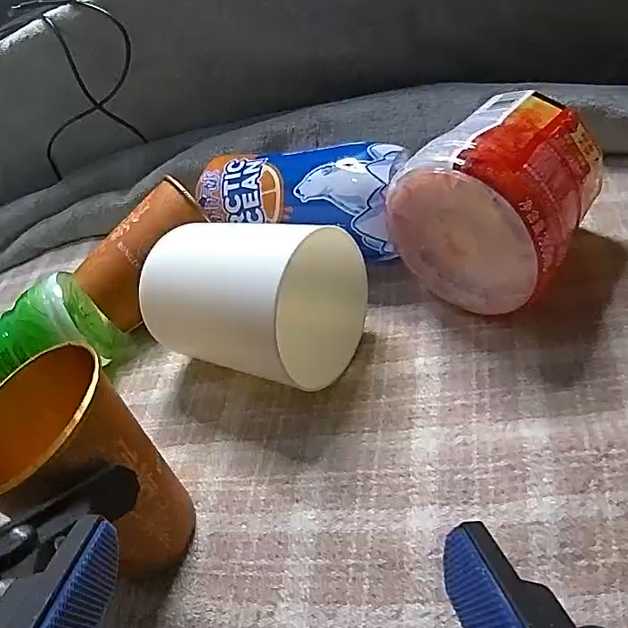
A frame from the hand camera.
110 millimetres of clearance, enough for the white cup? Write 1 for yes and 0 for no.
1
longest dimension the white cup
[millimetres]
About 110 millimetres, I think.
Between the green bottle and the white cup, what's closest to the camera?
The white cup, I think.
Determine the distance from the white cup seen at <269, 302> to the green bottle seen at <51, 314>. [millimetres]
Around 143 millimetres.
